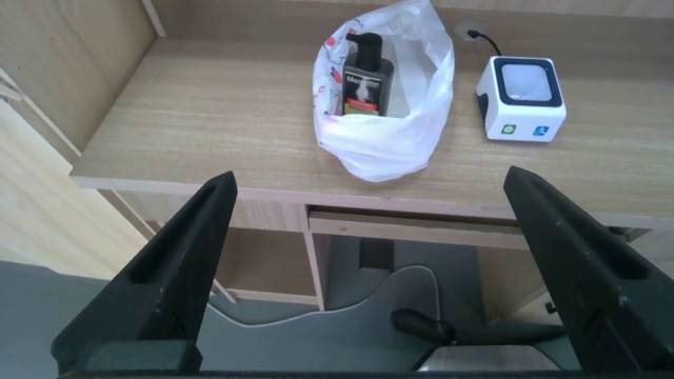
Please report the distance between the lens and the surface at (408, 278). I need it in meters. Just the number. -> 1.114
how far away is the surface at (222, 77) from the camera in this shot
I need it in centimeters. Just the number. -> 58.1
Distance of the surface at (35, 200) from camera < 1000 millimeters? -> Yes
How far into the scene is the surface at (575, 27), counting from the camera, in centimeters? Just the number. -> 67.9
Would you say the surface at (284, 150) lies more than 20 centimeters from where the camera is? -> Yes
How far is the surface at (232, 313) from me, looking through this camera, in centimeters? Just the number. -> 106.0
